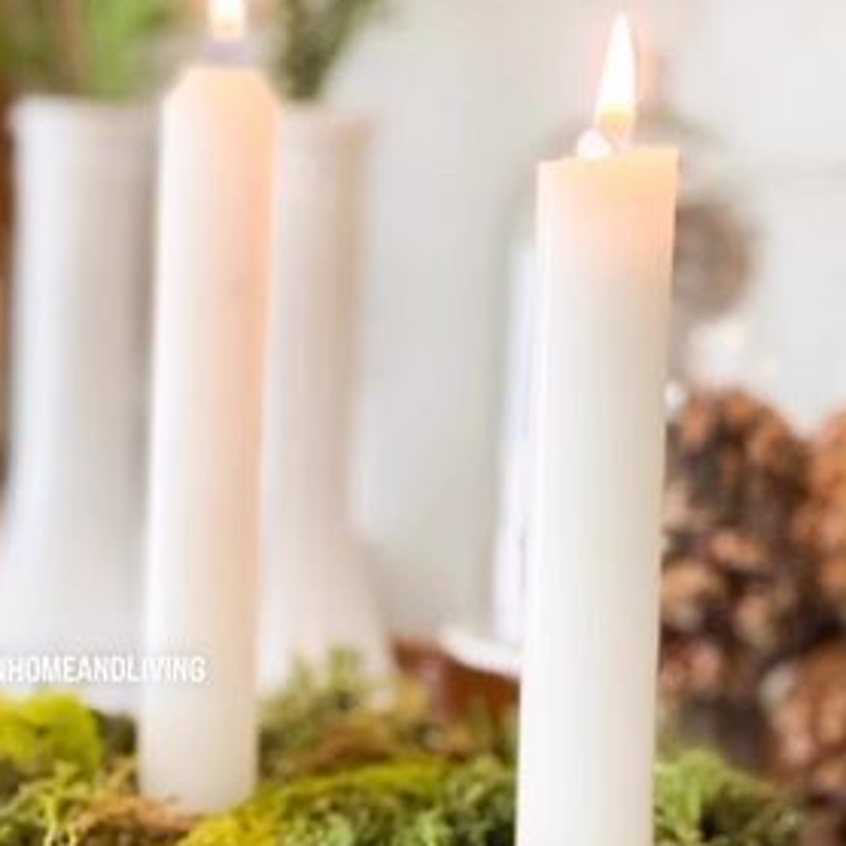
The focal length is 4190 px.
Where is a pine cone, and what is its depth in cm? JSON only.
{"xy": [734, 549], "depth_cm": 84.4}
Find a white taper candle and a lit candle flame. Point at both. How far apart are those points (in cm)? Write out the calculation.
White taper candle: at (597, 537), depth ~ 68.0 cm
Lit candle flame: at (619, 86), depth ~ 68.5 cm
Offset in the image plane ~ 7.4 cm
Depth offset = 68.5 - 68.0 = 0.5 cm
Total distance = sqrt(offset in the image plane**2 + depth offset**2) = sqrt(7.4**2 + 0.5**2) = 7.4 cm
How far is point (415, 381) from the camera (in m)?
1.104
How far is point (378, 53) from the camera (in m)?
1.103
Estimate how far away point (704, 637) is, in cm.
85.1
